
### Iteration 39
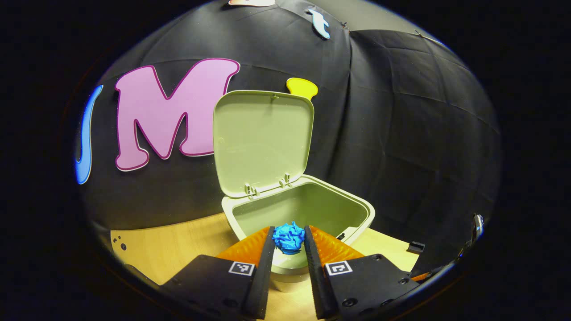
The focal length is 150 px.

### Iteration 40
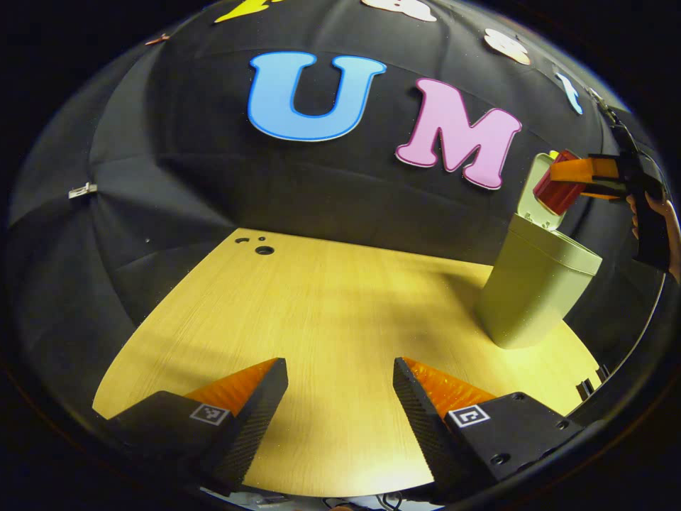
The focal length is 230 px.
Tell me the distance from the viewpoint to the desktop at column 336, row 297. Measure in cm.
46.7 centimeters
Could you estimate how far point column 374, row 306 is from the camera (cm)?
46.0 centimeters
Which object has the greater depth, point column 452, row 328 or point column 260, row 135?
point column 260, row 135
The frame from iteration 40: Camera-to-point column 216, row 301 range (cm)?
38.1 centimeters
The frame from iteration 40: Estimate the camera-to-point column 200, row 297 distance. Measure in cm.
37.7 centimeters
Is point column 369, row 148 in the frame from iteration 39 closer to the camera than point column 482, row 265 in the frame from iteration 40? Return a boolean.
true
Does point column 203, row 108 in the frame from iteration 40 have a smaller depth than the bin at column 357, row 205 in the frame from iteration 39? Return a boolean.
false
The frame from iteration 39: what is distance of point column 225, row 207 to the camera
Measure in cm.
19.7 centimeters
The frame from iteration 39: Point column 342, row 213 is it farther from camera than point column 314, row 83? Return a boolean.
false
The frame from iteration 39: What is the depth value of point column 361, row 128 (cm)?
59.9 centimeters
